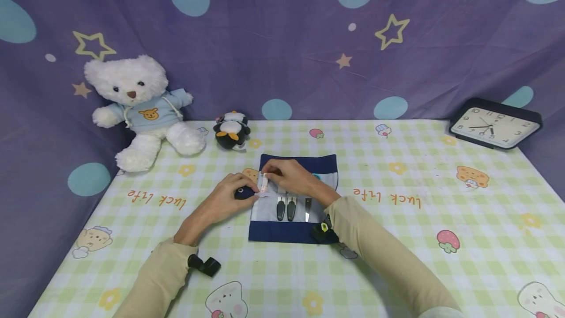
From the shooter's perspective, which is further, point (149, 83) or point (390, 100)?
point (390, 100)

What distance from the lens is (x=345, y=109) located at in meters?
0.584

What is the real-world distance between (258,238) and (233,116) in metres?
0.331

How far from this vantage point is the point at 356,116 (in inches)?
23.61

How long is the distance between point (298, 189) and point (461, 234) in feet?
1.089

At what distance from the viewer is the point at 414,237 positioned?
16.03 inches

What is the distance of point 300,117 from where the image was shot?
0.607 metres

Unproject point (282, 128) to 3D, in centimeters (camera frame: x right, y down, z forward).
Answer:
(-1.8, -9.9, 59.9)

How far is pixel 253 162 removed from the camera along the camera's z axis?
52.3 cm

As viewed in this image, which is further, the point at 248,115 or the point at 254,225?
the point at 248,115

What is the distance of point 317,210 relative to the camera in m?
0.439

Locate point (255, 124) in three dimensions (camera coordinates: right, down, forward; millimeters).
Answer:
(-93, -107, 592)

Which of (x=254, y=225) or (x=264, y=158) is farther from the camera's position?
(x=264, y=158)

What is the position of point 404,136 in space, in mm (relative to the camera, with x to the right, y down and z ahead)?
(312, -67, 563)

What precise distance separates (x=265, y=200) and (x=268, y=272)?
0.149 meters

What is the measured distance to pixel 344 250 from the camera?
395 millimetres

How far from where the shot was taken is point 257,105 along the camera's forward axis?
576 millimetres

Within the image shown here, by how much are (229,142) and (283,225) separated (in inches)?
10.34

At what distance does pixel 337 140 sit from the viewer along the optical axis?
559 millimetres

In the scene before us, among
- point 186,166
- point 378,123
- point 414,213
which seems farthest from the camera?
point 378,123

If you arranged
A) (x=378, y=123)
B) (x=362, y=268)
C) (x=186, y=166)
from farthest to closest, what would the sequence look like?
1. (x=378, y=123)
2. (x=186, y=166)
3. (x=362, y=268)

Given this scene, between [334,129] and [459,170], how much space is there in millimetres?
313

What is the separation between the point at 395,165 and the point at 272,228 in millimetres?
331
